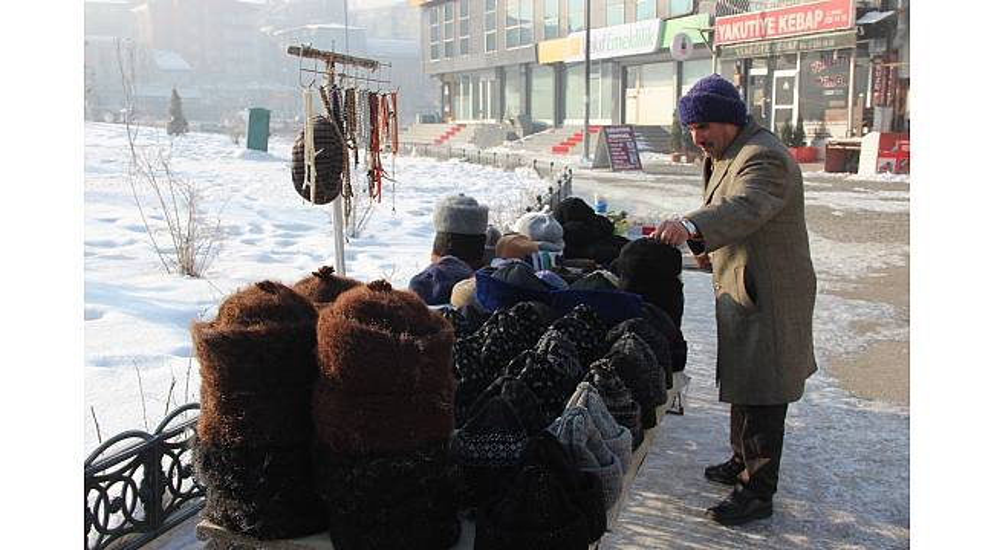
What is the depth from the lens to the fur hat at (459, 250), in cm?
445.3
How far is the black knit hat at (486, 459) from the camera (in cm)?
213.1
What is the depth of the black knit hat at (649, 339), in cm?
300.4
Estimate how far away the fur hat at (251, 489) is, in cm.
196.5
